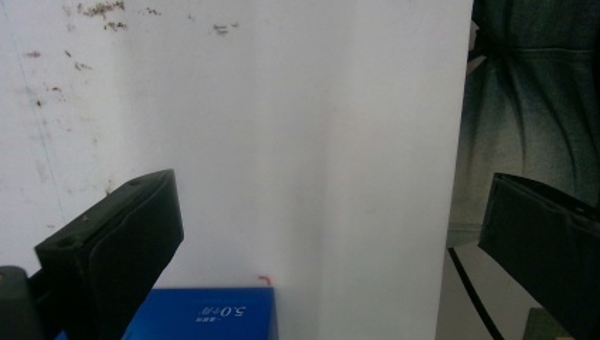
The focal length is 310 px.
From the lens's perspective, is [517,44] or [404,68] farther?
[517,44]

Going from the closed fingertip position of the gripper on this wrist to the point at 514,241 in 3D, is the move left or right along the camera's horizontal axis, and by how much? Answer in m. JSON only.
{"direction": "right", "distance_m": 0.046}

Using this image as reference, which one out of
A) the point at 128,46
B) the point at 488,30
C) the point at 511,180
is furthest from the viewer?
the point at 488,30

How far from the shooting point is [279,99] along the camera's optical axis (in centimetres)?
21.0

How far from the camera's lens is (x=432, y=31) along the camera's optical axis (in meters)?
0.198

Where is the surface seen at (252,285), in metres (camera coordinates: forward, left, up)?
(0.250, 0.039, -0.094)

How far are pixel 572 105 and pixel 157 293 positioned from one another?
430mm

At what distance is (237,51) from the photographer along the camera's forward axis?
0.659ft

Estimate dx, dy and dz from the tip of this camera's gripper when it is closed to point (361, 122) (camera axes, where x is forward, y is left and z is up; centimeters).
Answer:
(10.1, -3.3, 4.1)

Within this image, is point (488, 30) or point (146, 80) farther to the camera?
point (488, 30)

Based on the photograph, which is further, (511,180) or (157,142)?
(157,142)

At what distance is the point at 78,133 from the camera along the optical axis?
0.706ft

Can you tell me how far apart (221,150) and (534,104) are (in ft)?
1.105

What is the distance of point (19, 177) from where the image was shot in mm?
224

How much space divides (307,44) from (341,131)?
62 millimetres

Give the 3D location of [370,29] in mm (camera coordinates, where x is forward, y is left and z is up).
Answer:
(198, -45, 91)

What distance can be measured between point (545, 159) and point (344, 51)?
10.69 inches

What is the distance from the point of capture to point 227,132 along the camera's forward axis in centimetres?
21.6

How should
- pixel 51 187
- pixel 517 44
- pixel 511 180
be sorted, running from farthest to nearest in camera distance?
pixel 517 44
pixel 51 187
pixel 511 180

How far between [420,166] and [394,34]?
9.3 centimetres

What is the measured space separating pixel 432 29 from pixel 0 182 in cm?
32.3

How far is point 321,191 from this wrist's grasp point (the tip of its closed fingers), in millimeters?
115

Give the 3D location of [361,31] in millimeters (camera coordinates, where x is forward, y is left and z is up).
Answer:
(198, -40, 90)

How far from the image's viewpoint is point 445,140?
0.218m

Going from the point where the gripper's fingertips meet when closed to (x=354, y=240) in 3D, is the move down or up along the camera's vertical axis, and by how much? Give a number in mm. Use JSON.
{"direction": "down", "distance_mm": 47}

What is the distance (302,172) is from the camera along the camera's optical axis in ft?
0.734

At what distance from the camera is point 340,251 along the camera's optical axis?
242 millimetres
